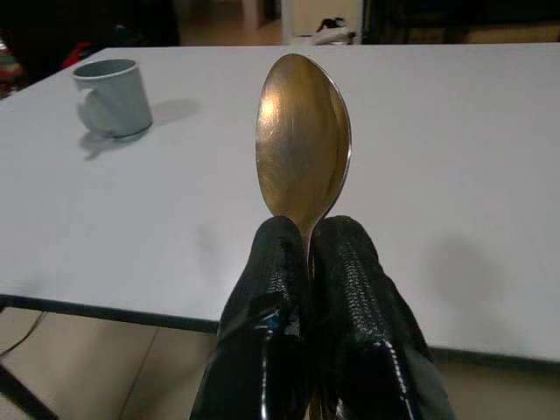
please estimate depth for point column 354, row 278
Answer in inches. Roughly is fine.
3

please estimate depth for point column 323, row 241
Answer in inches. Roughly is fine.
3

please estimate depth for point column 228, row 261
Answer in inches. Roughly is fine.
10

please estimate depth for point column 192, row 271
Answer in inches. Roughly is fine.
10

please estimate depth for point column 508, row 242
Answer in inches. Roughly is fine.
10

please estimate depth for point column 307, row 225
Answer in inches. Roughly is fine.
4

